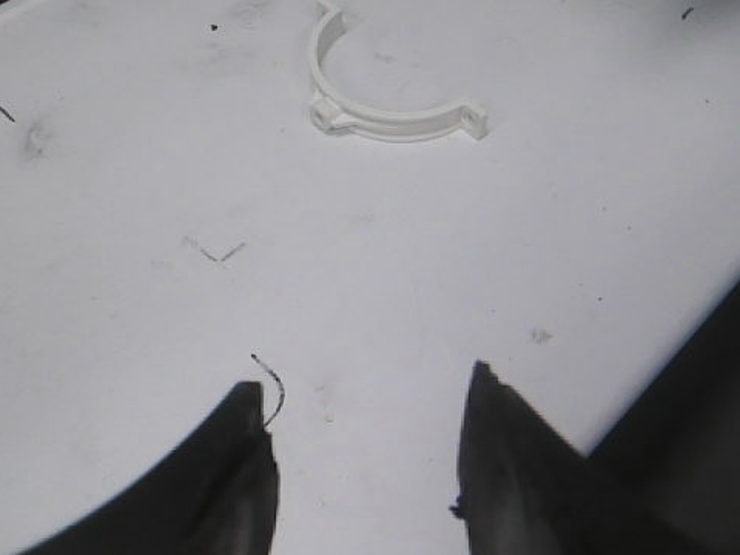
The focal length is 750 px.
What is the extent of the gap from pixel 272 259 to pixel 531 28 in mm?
255

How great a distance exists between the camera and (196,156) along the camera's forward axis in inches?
18.12

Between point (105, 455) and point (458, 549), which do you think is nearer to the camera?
point (458, 549)

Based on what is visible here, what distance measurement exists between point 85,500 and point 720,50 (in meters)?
0.475

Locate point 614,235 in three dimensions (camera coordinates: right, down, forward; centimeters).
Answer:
(13.8, -2.4, 42.8)

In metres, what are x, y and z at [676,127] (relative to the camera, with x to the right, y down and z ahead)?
(0.191, -0.094, 0.472)

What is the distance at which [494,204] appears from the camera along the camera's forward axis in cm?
44.0

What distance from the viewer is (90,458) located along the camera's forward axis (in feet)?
1.176

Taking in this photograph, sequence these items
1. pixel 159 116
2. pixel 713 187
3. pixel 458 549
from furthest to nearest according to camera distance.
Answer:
pixel 159 116 > pixel 713 187 > pixel 458 549

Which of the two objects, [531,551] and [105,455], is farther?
[105,455]

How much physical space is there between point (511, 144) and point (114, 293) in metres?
0.249

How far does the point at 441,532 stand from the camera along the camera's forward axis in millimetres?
339

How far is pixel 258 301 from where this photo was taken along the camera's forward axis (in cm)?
40.5

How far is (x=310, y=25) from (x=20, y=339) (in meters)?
0.282

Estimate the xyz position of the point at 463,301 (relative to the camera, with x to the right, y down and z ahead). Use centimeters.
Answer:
(5.0, 1.3, 40.4)

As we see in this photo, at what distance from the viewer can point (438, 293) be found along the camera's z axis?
407 mm

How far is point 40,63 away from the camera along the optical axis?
0.503 meters

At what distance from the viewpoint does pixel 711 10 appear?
1.749ft

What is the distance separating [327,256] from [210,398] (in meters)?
0.101

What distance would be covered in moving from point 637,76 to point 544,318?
202 mm

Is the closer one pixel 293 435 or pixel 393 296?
pixel 293 435

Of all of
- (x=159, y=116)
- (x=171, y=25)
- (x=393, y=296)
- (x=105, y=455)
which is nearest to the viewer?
(x=105, y=455)

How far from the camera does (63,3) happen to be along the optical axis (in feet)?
1.757
